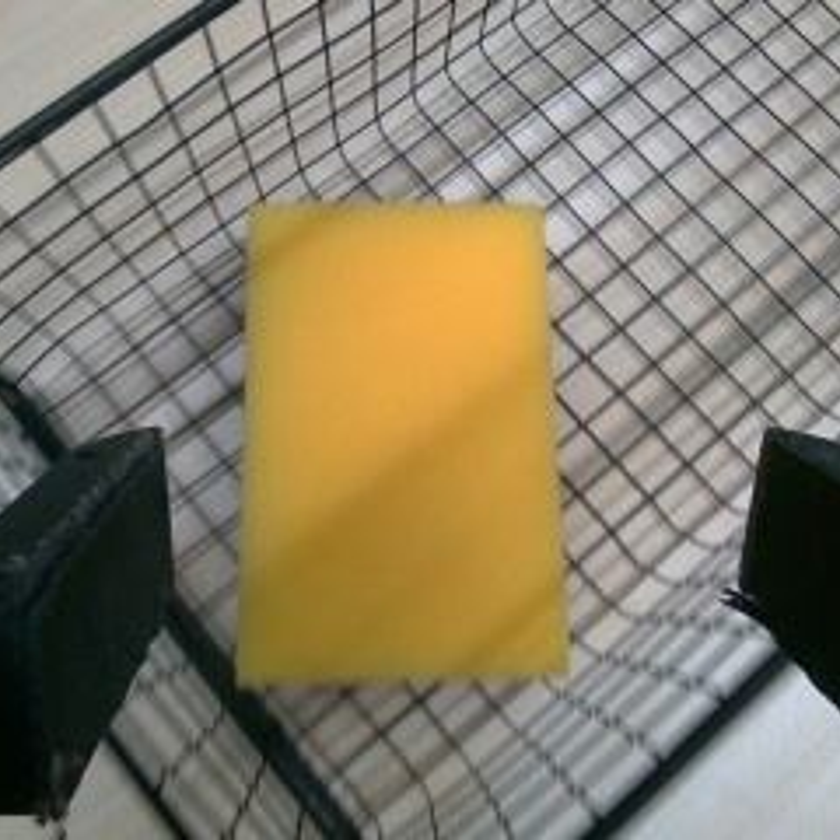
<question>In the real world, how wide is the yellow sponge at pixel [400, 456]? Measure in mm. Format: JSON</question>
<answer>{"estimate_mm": 66}</answer>
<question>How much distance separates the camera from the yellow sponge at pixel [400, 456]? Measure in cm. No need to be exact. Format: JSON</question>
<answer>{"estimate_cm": 16}</answer>
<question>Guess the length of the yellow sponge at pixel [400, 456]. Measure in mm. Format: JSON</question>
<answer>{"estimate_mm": 103}</answer>
